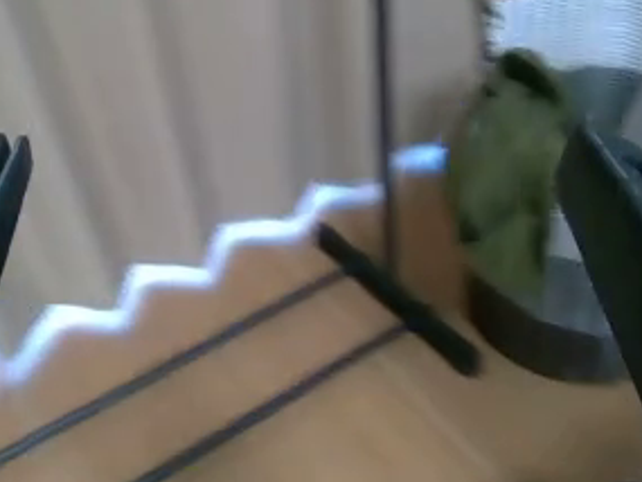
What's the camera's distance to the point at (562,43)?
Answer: 117.0 centimetres
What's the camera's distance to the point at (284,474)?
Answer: 103.0 centimetres
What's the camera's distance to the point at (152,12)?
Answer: 98.9 centimetres
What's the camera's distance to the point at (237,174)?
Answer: 126.9 centimetres
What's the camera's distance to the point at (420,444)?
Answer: 105.5 centimetres
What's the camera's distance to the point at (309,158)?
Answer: 133.1 centimetres
